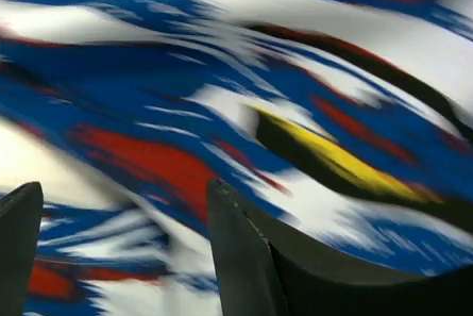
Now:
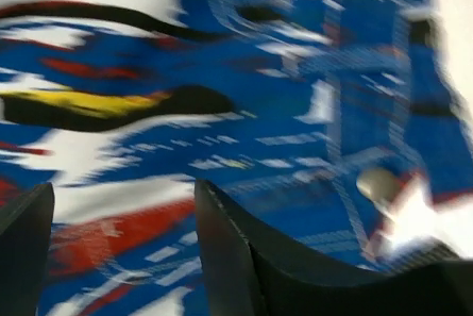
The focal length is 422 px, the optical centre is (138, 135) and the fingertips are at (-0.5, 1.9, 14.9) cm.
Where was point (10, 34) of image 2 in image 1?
[298, 59]
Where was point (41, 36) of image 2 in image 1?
[330, 77]
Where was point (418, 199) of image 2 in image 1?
out of view
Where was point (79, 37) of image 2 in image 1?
[372, 97]
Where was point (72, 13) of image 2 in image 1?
[378, 72]
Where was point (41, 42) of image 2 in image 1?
[327, 81]
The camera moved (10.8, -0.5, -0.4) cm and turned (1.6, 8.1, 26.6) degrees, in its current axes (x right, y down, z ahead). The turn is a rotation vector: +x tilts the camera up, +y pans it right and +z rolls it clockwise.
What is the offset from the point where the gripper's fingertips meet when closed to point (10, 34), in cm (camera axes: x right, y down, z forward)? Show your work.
Match in image 1: (298, 59)
Lens distortion: small
With the camera's turn undone = (298, 59) rotated by (-1.6, -8.1, -26.6) degrees = (189, 26)
Parallax in x = 189 - 10 = 179 px
Pixels from centre = 189 - 138 = 51 px
Depth = (focal length × move right - pixels from centre × move ahead) / parallax = (422 × 10.8 - 51 × (-0.4)) / 179 = (4557.6 - (-20.4)) / 179 = 4578 / 179 = 25.6 cm
Right of the camera = (x - centre x) × depth / focal length = (10 - 138) × 25.6 / 422 = -7.8 cm
Down from the camera = (y - centre y) × depth / focal length = (34 - 135) × 25.6 / 422 = -6.1 cm
Offset = (right, down, depth) - fingertips = (-7.8, -6.1, 25.6) - (-0.5, 1.9, 14.9) = (-7.3, -8.0, 10.7) cm
If I closed now, would that point be between the fingertips? no
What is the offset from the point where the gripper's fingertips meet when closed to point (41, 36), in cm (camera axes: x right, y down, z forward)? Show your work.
Match in image 1: (330, 77)
Lens distortion: small
With the camera's turn undone = (330, 77) rotated by (-1.6, -8.1, -26.6) degrees = (223, 28)
Parallax in x = 223 - 41 = 182 px
Pixels from centre = 223 - 138 = 85 px
Depth = (focal length × move right - pixels from centre × move ahead) / parallax = (422 × 10.8 - 85 × (-0.4)) / 182 = (4557.6 - (-34)) / 182 = 4591.6 / 182 = 25.2 cm
Right of the camera = (x - centre x) × depth / focal length = (41 - 138) × 25.2 / 422 = -5.8 cm
Down from the camera = (y - centre y) × depth / focal length = (36 - 135) × 25.2 / 422 = -5.9 cm
Offset = (right, down, depth) - fingertips = (-5.8, -5.9, 25.2) - (-0.5, 1.9, 14.9) = (-5.3, -7.8, 10.3) cm
If I closed now, would that point be between the fingertips? no
